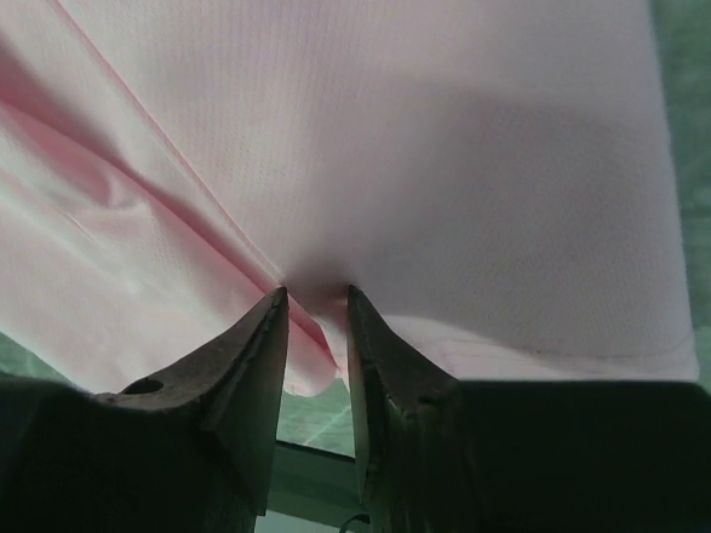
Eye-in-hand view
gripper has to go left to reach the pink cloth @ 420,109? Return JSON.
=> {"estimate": false}
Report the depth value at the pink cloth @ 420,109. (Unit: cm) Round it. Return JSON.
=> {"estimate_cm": 10}
